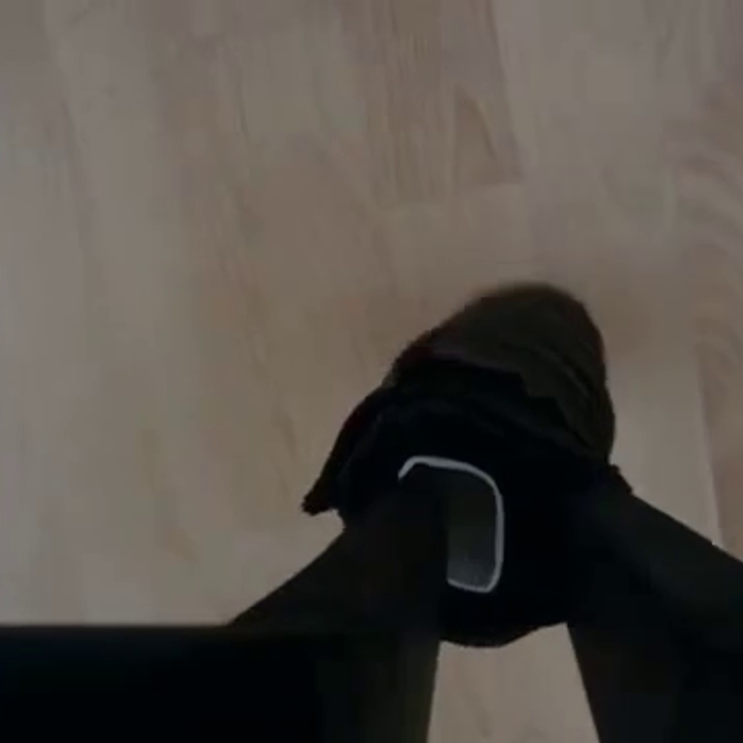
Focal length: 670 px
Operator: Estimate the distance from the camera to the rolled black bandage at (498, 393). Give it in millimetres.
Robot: 110 millimetres
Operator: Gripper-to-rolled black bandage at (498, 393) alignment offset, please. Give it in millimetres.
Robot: 0 millimetres right / 15 millimetres up
